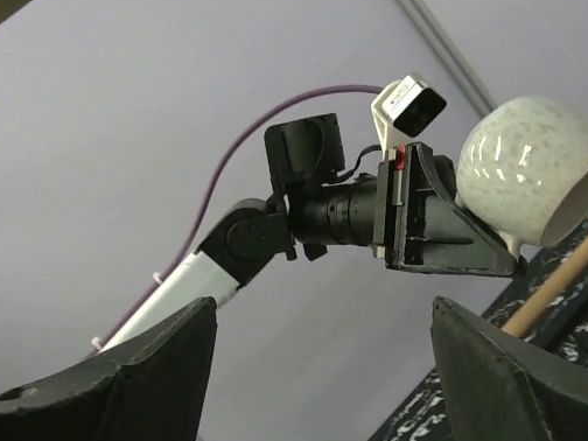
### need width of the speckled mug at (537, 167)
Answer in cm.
9.3 cm

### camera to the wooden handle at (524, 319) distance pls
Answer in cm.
49.0 cm

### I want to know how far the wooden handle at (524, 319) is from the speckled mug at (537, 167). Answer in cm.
25.4 cm

